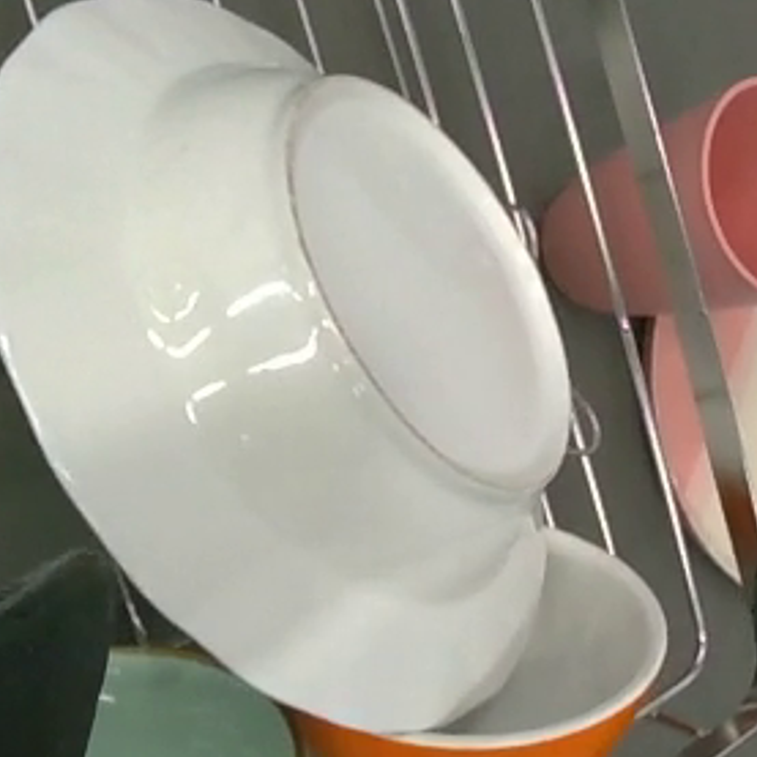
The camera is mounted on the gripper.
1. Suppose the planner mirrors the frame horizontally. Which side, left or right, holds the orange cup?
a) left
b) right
a) left
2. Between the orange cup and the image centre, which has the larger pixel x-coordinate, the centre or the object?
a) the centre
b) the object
b) the object
